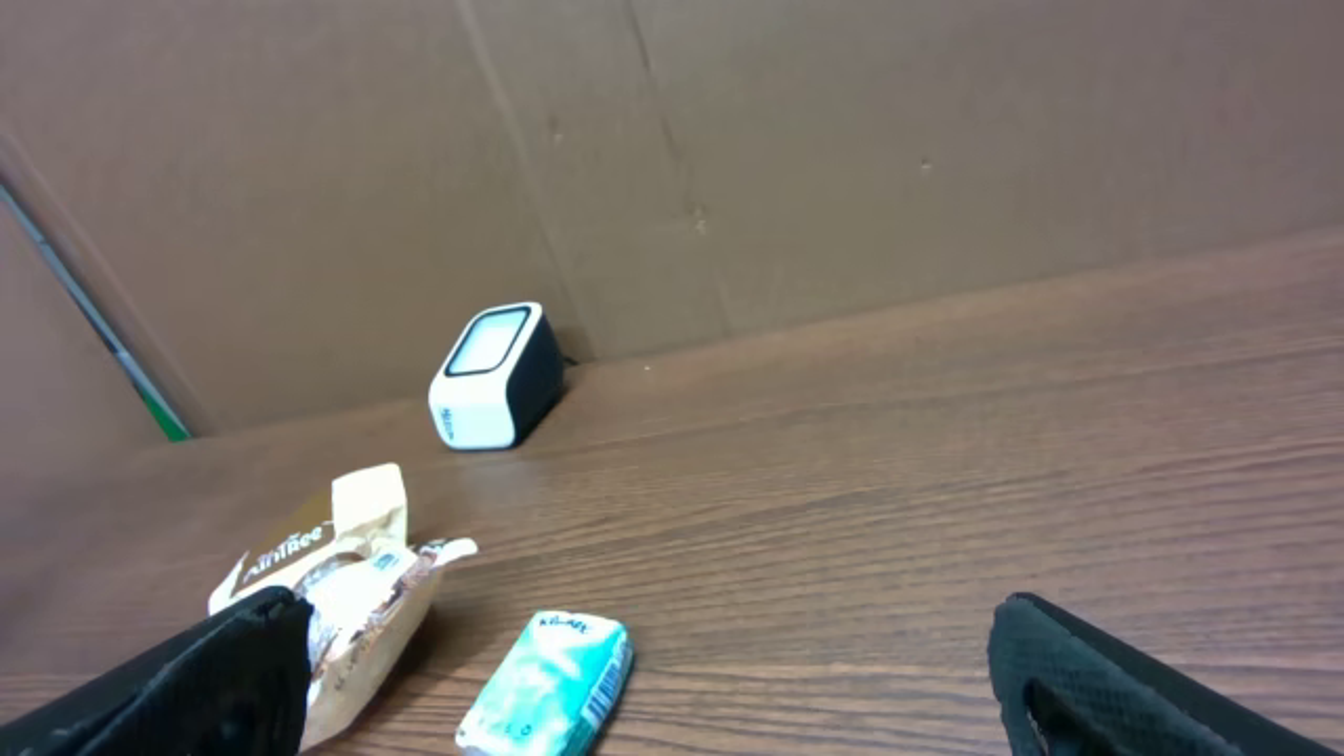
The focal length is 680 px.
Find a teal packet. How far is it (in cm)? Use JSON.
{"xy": [544, 683], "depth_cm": 30.3}
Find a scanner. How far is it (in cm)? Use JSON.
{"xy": [494, 379], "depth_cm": 57.7}
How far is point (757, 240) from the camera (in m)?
0.607
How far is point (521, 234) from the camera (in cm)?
66.7
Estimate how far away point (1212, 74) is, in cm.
46.9
